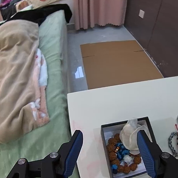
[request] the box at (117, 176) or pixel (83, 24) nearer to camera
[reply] the box at (117, 176)
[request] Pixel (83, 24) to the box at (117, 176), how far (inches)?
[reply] 63.6 inches
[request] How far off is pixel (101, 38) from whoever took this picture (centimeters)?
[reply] 138.2 centimeters
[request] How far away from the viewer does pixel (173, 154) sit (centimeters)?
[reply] 21.0 centimeters
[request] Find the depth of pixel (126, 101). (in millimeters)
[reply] 319 millimeters
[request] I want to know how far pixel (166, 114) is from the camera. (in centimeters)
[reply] 28.0 centimeters
